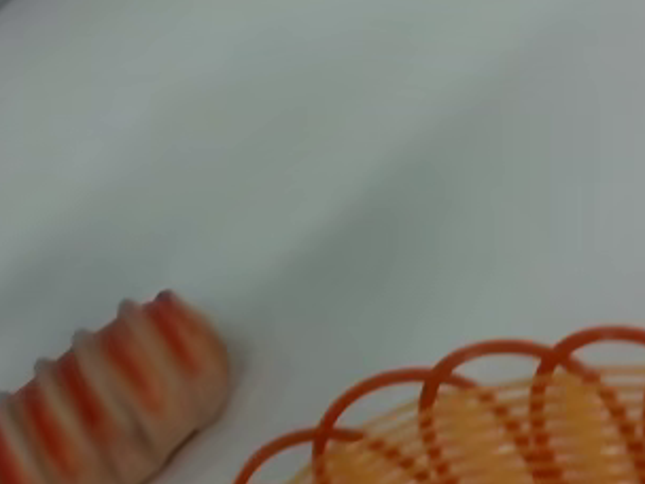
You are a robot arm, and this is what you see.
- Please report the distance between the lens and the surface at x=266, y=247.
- 0.516m
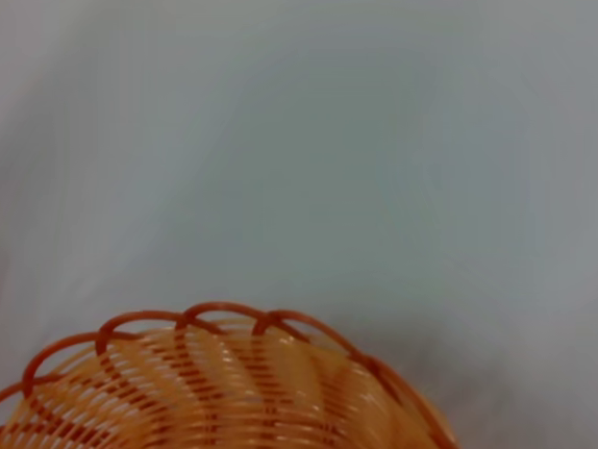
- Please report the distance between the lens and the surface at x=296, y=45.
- 0.309m
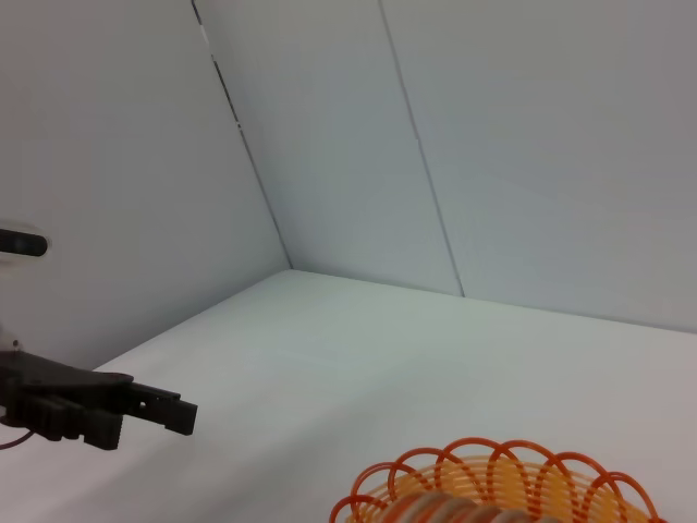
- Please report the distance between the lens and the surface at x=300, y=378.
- 0.654m
